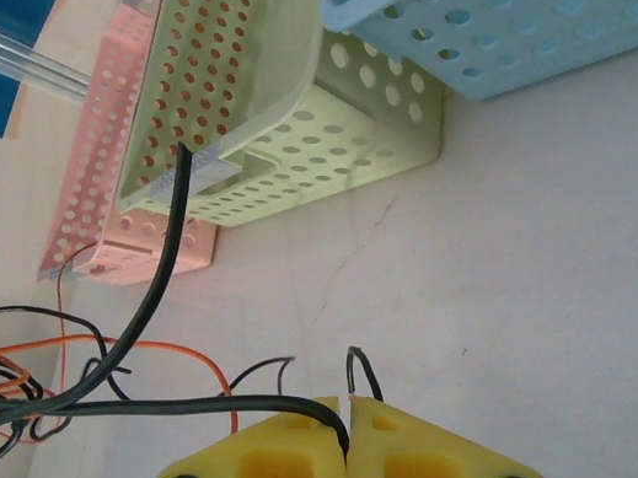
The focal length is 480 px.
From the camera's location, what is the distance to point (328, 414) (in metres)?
0.080

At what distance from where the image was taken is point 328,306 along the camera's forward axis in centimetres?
25.4

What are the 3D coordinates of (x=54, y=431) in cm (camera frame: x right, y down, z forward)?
(-31.4, 23.0, 58.1)

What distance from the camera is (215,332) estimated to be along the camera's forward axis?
342 mm

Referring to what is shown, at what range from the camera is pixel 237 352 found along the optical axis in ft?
1.025

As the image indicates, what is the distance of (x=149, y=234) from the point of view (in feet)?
1.116

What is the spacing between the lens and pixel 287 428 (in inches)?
3.06

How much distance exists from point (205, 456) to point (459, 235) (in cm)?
15.5

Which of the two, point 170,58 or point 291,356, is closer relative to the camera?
point 291,356

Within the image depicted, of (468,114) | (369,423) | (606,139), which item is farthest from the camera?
(468,114)

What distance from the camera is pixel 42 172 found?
779 mm

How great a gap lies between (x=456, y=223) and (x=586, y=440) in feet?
0.313

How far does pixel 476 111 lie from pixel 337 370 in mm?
138

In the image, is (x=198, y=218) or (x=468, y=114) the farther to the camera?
(x=198, y=218)

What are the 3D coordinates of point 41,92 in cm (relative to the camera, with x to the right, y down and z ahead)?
(-44.3, -23.4, 79.5)

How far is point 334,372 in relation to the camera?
0.237 meters

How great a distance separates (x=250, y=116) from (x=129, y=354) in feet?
0.832
